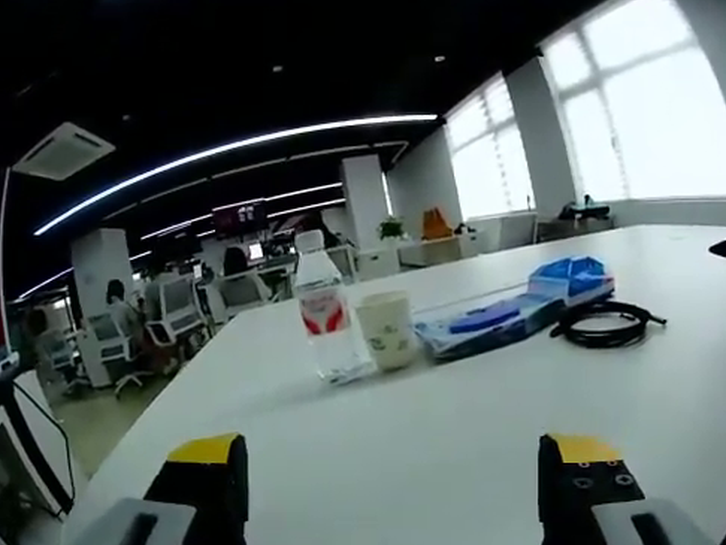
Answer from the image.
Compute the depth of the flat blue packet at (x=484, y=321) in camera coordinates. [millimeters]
That's 402 mm.

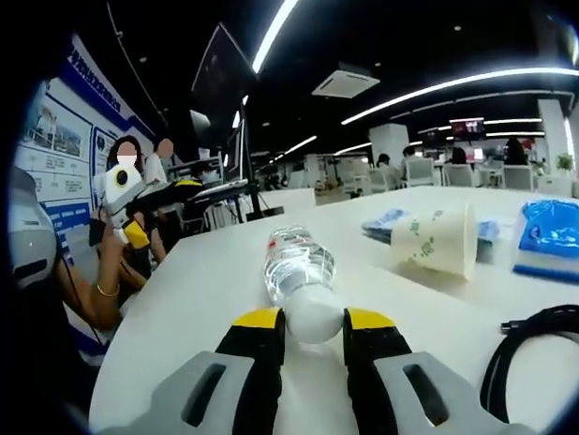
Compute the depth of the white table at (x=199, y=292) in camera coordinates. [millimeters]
That's 226 mm.

